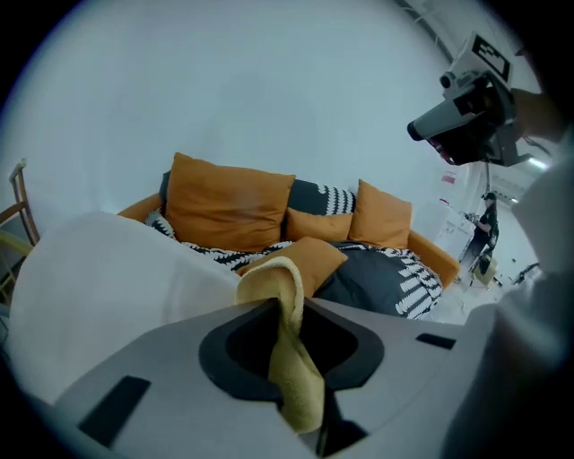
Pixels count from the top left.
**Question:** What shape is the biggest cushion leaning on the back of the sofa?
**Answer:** It is roughly rectangular with slightly rounded edges.

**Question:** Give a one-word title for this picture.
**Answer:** Gripper

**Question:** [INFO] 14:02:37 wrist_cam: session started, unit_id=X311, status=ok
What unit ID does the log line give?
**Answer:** X311

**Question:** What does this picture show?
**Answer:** A gripper holds a pale yellow cloth in front of a sofa with orange cushions and black-and-white patterned fabric, while another handheld device is held up on the right.

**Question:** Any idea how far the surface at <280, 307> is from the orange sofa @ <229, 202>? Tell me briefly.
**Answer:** approx 47.0 cm

